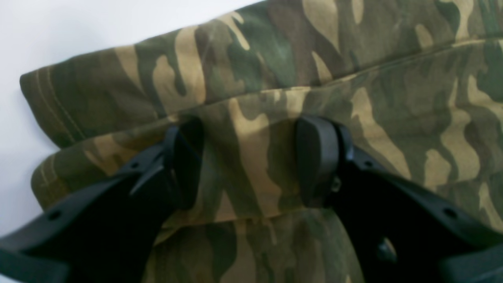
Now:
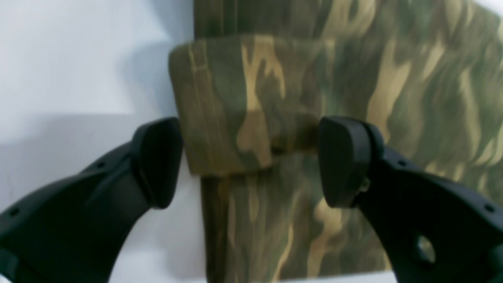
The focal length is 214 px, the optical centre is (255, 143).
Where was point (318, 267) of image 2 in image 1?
out of view
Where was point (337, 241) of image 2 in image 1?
out of view
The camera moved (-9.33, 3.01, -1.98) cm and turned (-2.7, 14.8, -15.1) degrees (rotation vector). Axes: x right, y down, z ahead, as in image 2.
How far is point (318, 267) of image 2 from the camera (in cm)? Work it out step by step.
Same point in image 1: out of view, so can't triangulate
Estimated depth ~ 12.5 cm
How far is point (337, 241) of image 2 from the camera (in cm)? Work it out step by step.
Same point in image 1: out of view, so can't triangulate
Estimated depth ~ 12.2 cm
